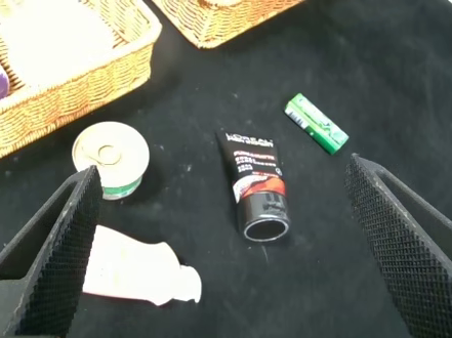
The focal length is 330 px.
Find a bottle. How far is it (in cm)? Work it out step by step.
Location: (135, 270)
Endpoints: (140, 299), (152, 244)
Size in the image = √((152 − 140)² + (299 − 244)²) = 56 px
Physical size ≈ 4.5 cm
Depth = focal length × physical size / size in the image = 330 × 4.5 / 56 = 26.5 cm
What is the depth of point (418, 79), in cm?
50.8
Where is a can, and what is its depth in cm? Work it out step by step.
Location: (111, 146)
Endpoints: (87, 128), (138, 184)
Size in the image = √((138 − 87)² + (184 − 128)²) = 76 px
Physical size ≈ 6.8 cm
Depth = focal length × physical size / size in the image = 330 × 6.8 / 76 = 29.5 cm
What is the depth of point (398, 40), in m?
0.54
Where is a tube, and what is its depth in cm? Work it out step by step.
Location: (249, 152)
Endpoints: (233, 189), (280, 178)
Size in the image = √((280 − 233)² + (189 − 178)²) = 48 px
Physical size ≈ 4.7 cm
Depth = focal length × physical size / size in the image = 330 × 4.7 / 48 = 32.3 cm
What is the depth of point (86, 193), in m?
0.11
